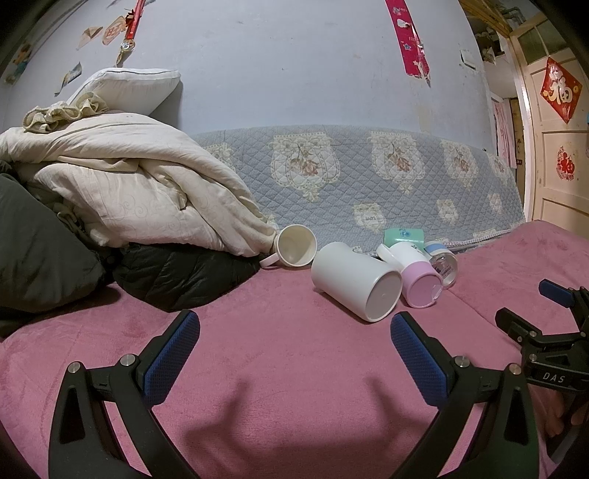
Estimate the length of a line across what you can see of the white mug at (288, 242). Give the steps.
Physical size ~ 7.9 cm
Endpoints: (288, 226), (288, 266)
Size in the image = 266 - 226 = 40 px
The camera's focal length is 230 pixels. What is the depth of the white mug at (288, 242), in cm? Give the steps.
Depth = focal length * physical size / size in the image = 230 * 7.9 / 40 = 45.4 cm
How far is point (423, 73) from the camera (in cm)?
60.3
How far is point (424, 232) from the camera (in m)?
0.585
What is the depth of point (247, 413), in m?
0.138
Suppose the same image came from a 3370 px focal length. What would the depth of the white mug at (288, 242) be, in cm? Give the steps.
Depth = focal length * physical size / size in the image = 3370 * 7.9 / 40 = 665.6 cm
